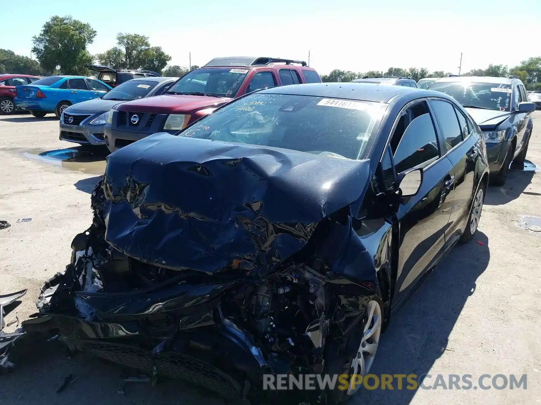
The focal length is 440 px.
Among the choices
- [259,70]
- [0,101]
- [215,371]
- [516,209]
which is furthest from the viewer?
[0,101]

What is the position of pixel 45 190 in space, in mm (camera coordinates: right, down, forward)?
(-3464, -190, 6785)

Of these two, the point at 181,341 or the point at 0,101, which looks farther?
the point at 0,101

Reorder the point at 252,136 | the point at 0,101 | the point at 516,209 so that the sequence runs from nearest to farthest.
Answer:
1. the point at 252,136
2. the point at 516,209
3. the point at 0,101

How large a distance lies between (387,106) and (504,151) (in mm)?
5321

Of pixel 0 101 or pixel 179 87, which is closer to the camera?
pixel 179 87

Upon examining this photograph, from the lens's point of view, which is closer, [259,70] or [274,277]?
[274,277]

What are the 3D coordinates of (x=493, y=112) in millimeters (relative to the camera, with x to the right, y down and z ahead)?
(4079, -1655, 8062)

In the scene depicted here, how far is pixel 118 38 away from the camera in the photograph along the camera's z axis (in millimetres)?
56656

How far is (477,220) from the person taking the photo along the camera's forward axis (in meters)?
5.37

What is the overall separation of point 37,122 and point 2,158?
793 cm

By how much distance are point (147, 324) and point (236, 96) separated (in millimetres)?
5886

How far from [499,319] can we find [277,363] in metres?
2.39

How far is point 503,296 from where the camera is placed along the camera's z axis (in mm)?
4043

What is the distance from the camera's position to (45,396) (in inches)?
99.9

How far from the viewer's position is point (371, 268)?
2.26 metres

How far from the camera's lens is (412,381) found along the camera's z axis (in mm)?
2867

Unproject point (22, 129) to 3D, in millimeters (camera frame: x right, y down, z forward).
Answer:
(-7753, -2281, 13797)

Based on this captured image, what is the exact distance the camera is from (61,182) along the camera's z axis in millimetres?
7320

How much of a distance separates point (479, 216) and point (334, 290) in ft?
12.7

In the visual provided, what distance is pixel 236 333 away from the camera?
227cm

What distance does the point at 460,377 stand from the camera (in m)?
2.92

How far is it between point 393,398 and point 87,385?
1850mm
